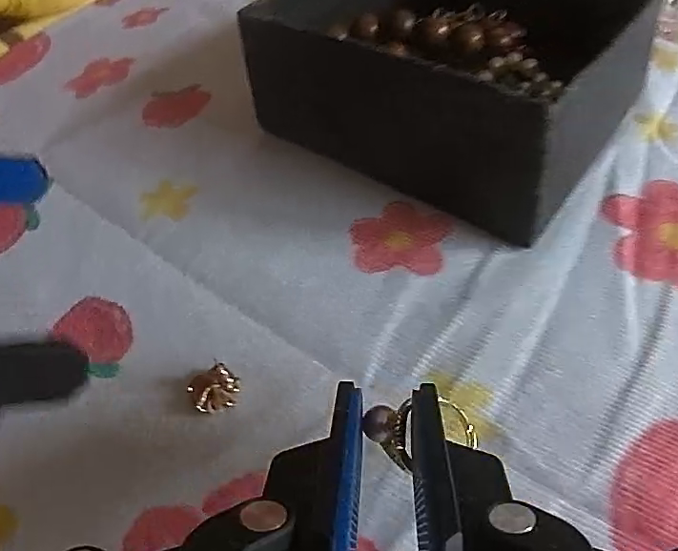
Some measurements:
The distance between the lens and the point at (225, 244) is 201 millimeters.
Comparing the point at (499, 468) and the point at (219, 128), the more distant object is the point at (219, 128).
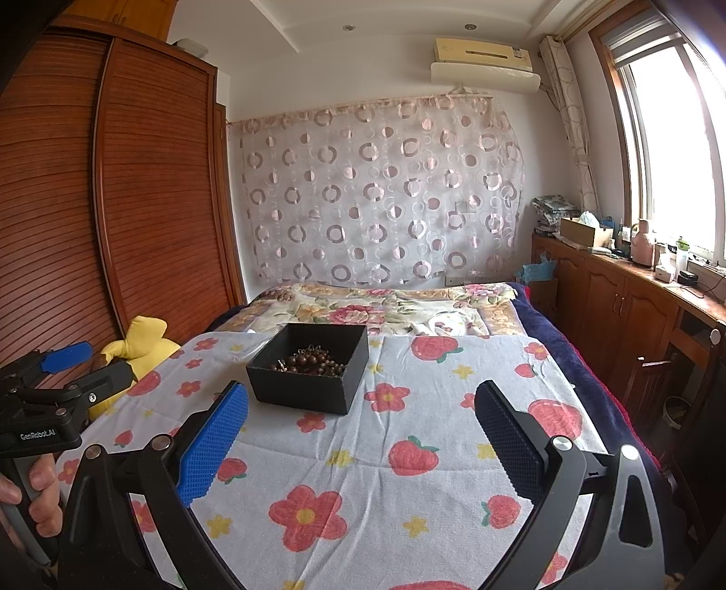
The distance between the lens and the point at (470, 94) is 1574 millimeters.
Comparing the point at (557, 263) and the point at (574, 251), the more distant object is the point at (557, 263).
